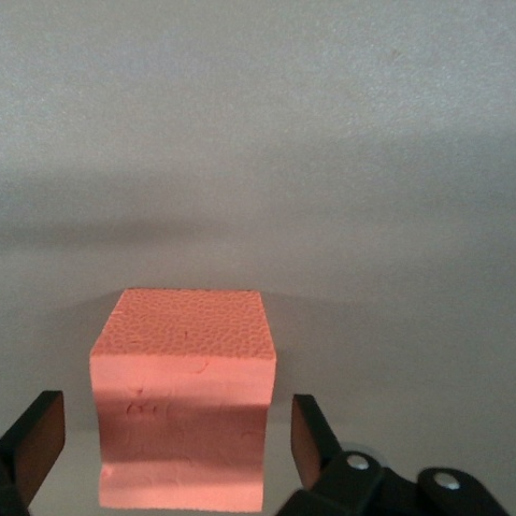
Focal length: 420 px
Q: Is the fingertip distance to the orange block at <180, 398> shorter than 0.02 meters?
A: no
